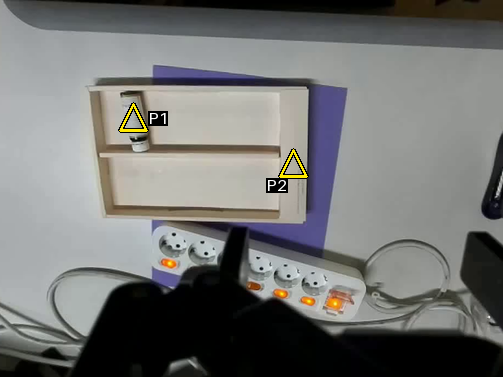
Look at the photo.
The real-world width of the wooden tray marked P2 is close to 0.184 m.
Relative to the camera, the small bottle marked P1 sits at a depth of 0.508 m.
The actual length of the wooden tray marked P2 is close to 0.282 m.
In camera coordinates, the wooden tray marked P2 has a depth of 0.540 m.
